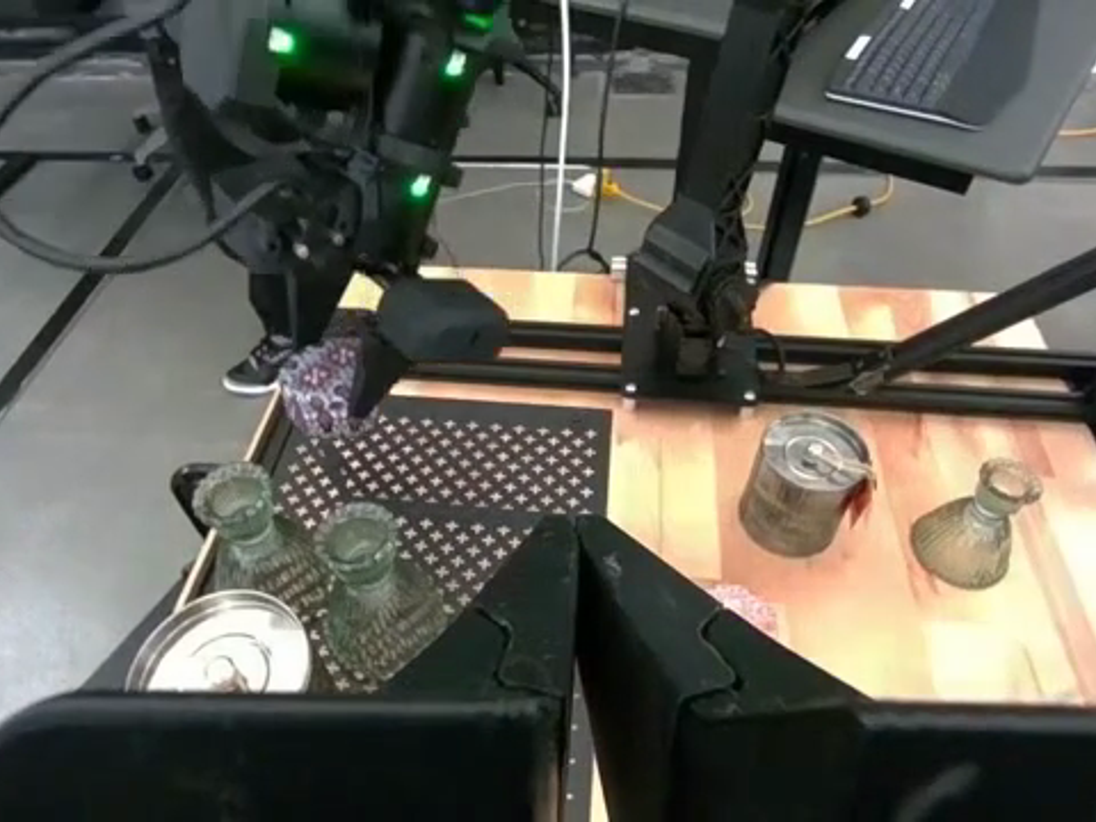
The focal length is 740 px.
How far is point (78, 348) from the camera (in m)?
2.019
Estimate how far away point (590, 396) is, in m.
0.699
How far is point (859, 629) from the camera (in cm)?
53.4
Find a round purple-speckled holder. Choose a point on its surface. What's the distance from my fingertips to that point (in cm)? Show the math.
Where the fingertips would meet: at (568, 547), depth: about 11.0 cm
Round purple-speckled holder: at (318, 375), depth: about 43.5 cm
Forward = object depth - fingertip depth = 43.5 - 11.0 = 32.5 cm
Right of the fingertips: about -11.7 cm
Down from the fingertips: about -4.4 cm
Total distance = sqrt(forward^2 + right^2 + down^2) = sqrt(32.5^2 + (-11.7)^2 + (-4.4)^2) = 34.8 cm
